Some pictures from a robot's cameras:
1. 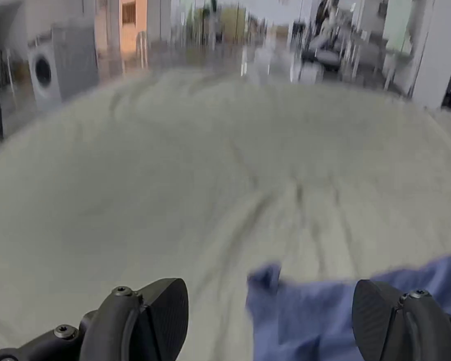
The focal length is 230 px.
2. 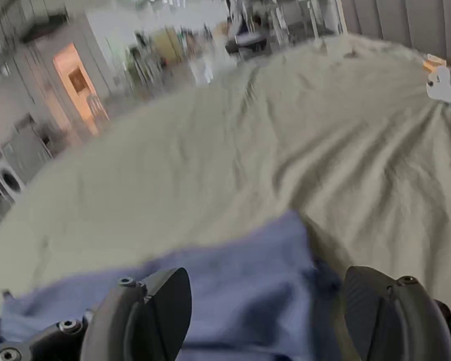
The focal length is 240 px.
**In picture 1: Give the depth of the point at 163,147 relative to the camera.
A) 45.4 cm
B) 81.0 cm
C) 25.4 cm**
A)

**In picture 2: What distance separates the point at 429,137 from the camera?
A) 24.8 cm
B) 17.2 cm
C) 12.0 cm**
A)

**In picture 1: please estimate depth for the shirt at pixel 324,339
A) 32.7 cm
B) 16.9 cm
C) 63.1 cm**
B)

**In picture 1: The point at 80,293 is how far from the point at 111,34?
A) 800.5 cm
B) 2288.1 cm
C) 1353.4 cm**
A)

